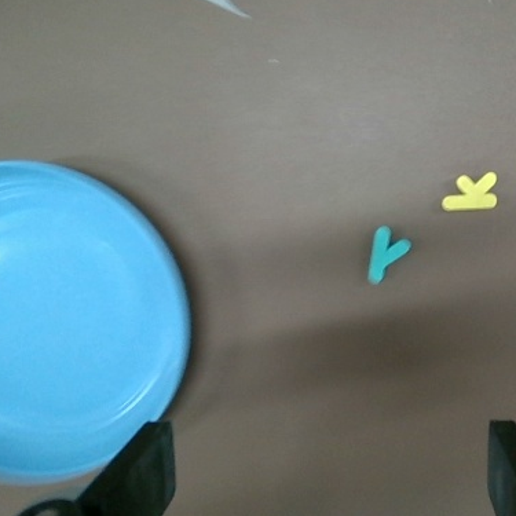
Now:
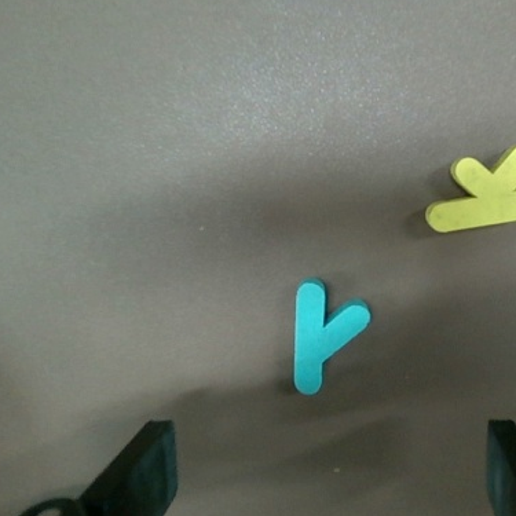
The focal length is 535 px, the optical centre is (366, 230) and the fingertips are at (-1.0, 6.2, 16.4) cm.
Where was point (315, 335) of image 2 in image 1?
[382, 253]
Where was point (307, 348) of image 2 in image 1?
[377, 260]
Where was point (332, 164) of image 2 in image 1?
[398, 173]
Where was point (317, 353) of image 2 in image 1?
[382, 262]
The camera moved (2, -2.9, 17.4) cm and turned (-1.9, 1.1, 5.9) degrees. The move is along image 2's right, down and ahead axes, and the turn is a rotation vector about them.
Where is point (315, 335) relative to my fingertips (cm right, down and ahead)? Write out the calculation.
Same point in image 1: (382, 253)
Lens distortion: small
Corrected for the turn = (382, 253) rotated by (1.9, -1.1, -5.9) degrees = (373, 234)
Shift in y = 234 - 335 = -101 px
Pixels from centre = 234 - 230 = 4 px
Depth = (focal length * move down - pixels from centre * move ahead) / shift = (535 * (-2.9) - 4 * 17.4) / (-101) = (-1551.5 - 69.6) / (-101) = -1621.1 / (-101) = 16.1 cm
Right of the camera = (x - centre x) * depth / focal length = (315 - 366) * 16.1 / 535 = -1.5 cm
Down from the camera = (y - centre y) * depth / focal length = (335 - 230) * 16.1 / 535 = 3.2 cm
Offset = (right, down, depth) - fingertips = (-1.5, 3.2, 16.1) - (-1.0, 6.2, 16.4) = (-0.5, -3.0, -0.3) cm
Would the fingertips close on that exact spot? no
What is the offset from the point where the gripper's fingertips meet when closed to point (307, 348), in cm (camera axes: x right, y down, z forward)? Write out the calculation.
Same point in image 1: (377, 260)
Lens distortion: small
Corrected for the turn = (377, 260) rotated by (1.9, -1.1, -5.9) degrees = (369, 241)
Shift in y = 241 - 348 = -107 px
Pixels from centre = 241 - 230 = 11 px
Depth = (focal length * move down - pixels from centre * move ahead) / shift = (535 * (-2.9) - 11 * 17.4) / (-107) = (-1551.5 - 191.4) / (-107) = -1742.9 / (-107) = 16.3 cm
Right of the camera = (x - centre x) * depth / focal length = (307 - 366) * 16.3 / 535 = -1.8 cm
Down from the camera = (y - centre y) * depth / focal length = (348 - 230) * 16.3 / 535 = 3.6 cm
Offset = (right, down, depth) - fingertips = (-1.8, 3.6, 16.3) - (-1.0, 6.2, 16.4) = (-0.8, -2.6, -0.1) cm
Would the fingertips close on that exact spot? no
